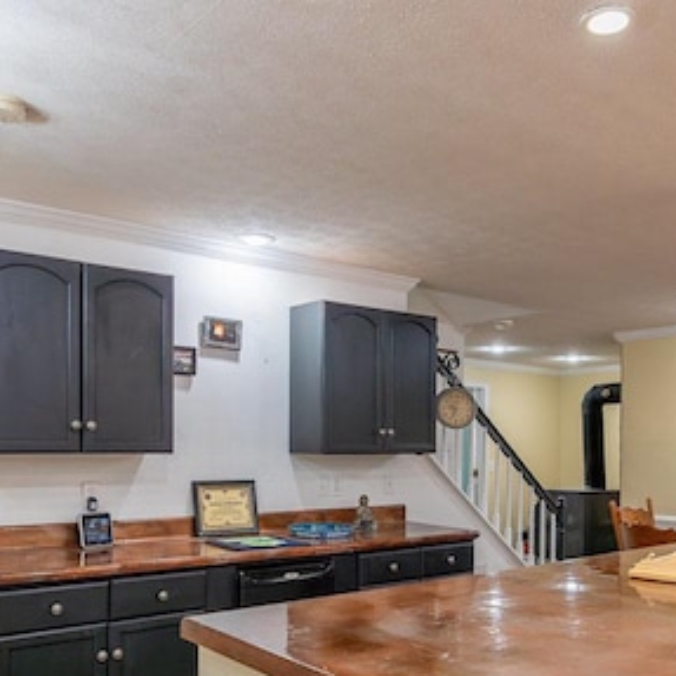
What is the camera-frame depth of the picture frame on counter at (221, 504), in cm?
397.3
